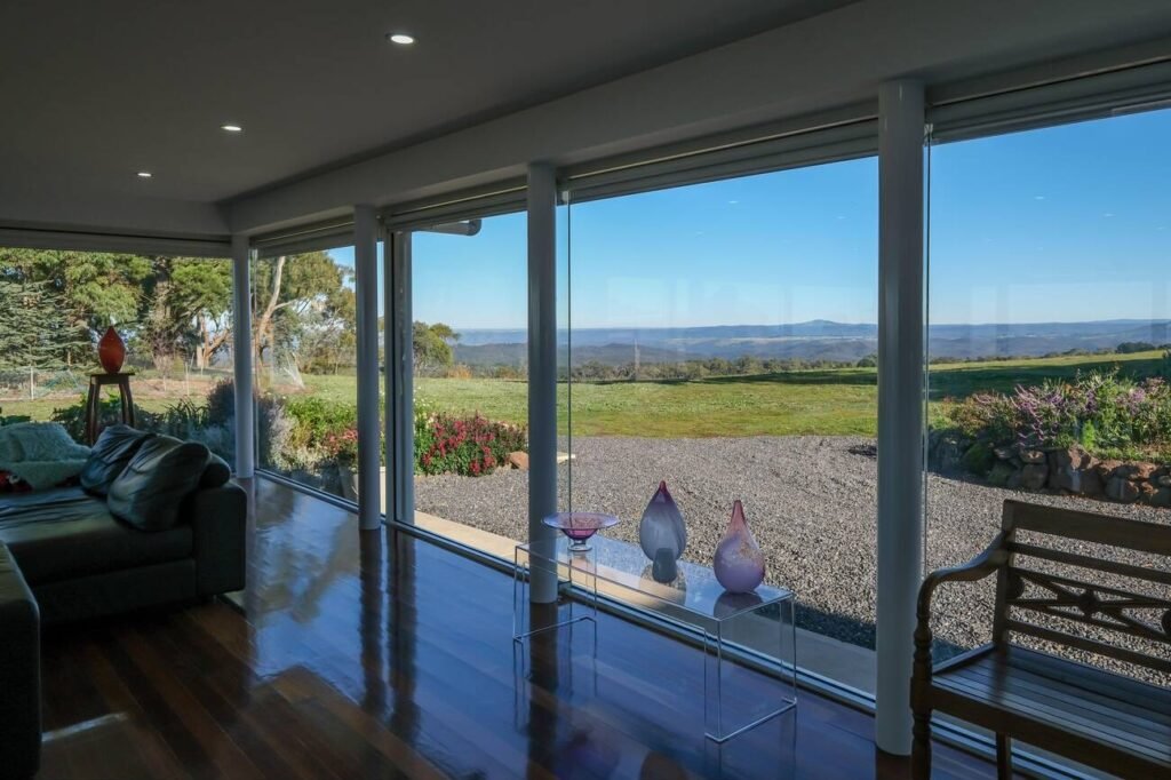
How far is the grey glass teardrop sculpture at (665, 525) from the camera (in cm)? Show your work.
Endpoints: (665, 481), (671, 552)
Actual size ≈ 28.5 cm
Size in the image = √((671 - 665)² + (552 - 481)²) = 71 px
Focal length ≈ 810 px
Depth = focal length · actual size / size in the image = 810 · 28.5 / 71 = 325.1 cm
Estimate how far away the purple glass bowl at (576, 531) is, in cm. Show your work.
Endpoints: (542, 522), (618, 522)
Actual size ≈ 33.2 cm
Size in the image = 618 - 542 = 76 px
Depth = focal length · actual size / size in the image = 810 · 33.2 / 76 = 353.8 cm
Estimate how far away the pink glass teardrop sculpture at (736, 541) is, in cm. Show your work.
Endpoints: (733, 502), (764, 578)
Actual size ≈ 30.1 cm
Size in the image = √((764 - 733)² + (578 - 502)²) = 82 px
Depth = focal length · actual size / size in the image = 810 · 30.1 / 82 = 297.3 cm
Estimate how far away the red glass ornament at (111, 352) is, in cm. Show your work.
Endpoints: (108, 327), (120, 373)
Actual size ≈ 38.1 cm
Size in the image = √((120 - 108)² + (373 - 327)²) = 48 px
Depth = focal length · actual size / size in the image = 810 · 38.1 / 48 = 642.9 cm
